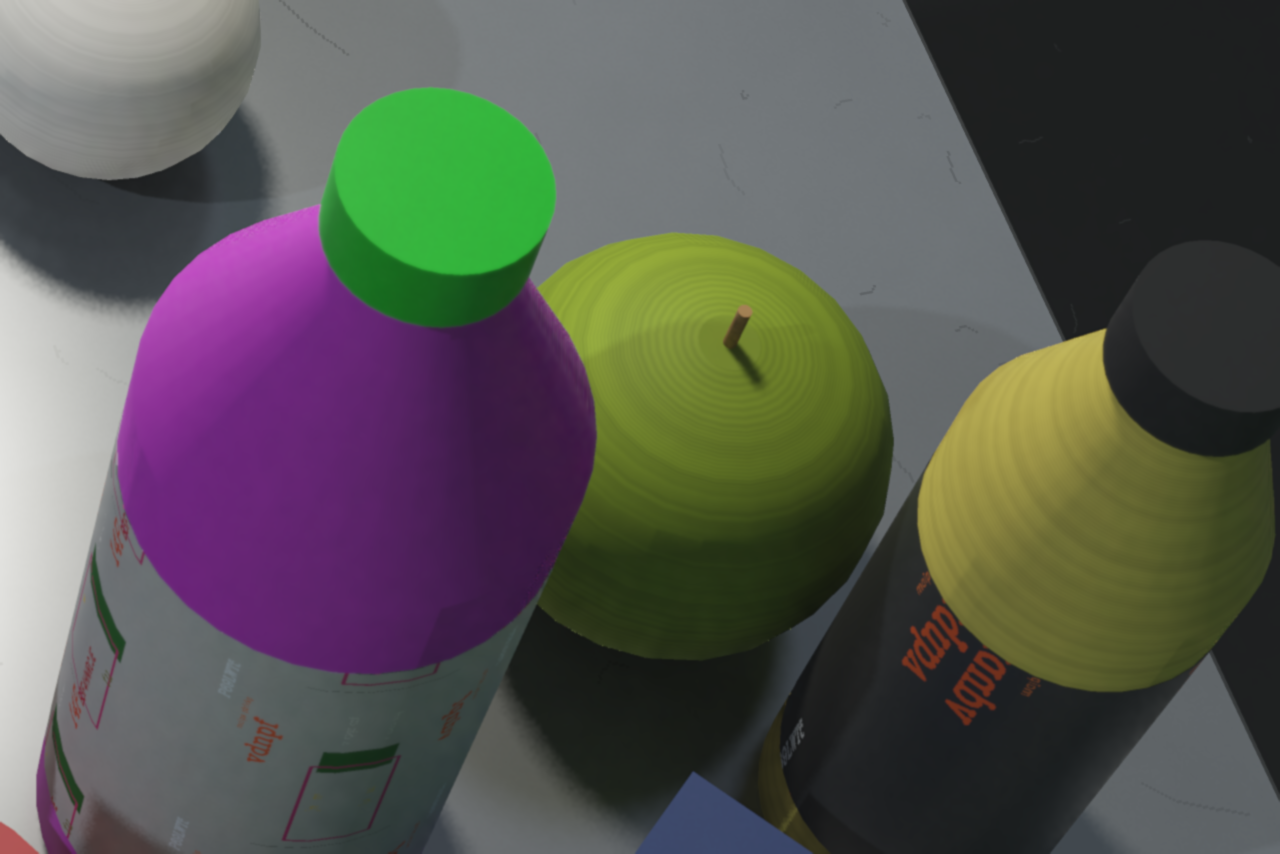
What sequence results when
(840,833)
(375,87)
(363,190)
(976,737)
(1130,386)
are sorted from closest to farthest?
(363,190)
(1130,386)
(976,737)
(840,833)
(375,87)

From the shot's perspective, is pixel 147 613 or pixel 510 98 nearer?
pixel 147 613

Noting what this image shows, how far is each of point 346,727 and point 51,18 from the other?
175 millimetres

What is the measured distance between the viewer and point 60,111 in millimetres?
680

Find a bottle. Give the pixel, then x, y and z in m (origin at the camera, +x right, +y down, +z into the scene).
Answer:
[1046, 579], at (0.063, 0.023, 0.579)

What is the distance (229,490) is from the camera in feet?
1.73

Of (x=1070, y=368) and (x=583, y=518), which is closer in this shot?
(x=1070, y=368)

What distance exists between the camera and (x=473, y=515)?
52.8 centimetres

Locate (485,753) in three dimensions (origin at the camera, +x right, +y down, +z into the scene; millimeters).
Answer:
(-28, 59, 675)

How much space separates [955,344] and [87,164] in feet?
0.58

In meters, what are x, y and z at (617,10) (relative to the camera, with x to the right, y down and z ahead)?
(-0.005, -0.085, 0.770)

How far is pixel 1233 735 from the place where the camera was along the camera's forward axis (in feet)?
2.35

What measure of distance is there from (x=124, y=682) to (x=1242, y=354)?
17.7 cm

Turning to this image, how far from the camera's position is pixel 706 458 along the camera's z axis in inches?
25.16

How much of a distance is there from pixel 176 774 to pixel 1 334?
0.14m

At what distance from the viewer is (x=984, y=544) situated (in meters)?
0.58

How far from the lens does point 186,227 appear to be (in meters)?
0.72

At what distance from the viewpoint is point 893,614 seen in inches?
24.24
